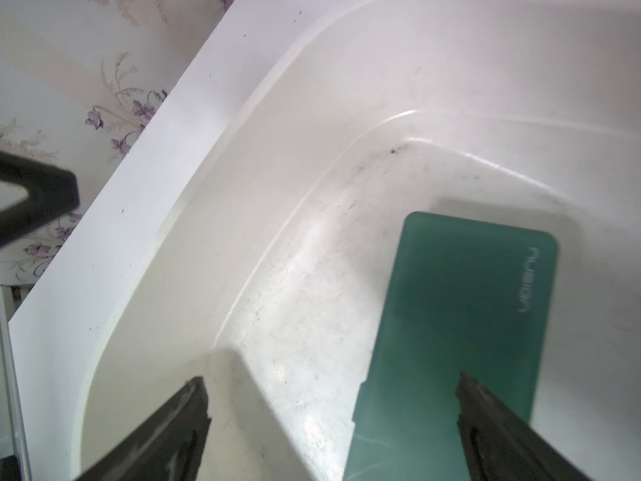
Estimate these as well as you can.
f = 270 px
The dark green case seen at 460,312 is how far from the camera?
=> about 12.4 cm
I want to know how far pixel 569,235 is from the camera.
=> about 13.2 cm
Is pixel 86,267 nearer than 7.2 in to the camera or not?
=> no
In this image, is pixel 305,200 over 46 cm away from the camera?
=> no
